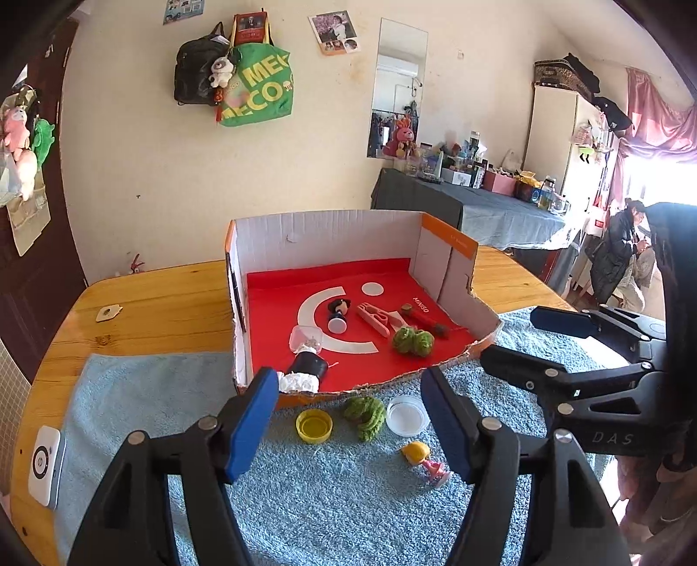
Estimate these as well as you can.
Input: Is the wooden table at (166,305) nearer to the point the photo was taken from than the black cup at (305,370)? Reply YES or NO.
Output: NO
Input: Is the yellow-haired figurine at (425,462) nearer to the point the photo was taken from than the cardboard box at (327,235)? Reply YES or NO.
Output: YES
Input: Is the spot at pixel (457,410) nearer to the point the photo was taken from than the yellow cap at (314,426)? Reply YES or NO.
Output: YES
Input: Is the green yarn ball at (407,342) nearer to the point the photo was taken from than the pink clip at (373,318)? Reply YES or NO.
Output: YES
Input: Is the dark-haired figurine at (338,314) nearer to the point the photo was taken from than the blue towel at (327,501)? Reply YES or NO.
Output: NO
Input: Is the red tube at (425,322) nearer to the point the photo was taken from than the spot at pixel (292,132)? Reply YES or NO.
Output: YES
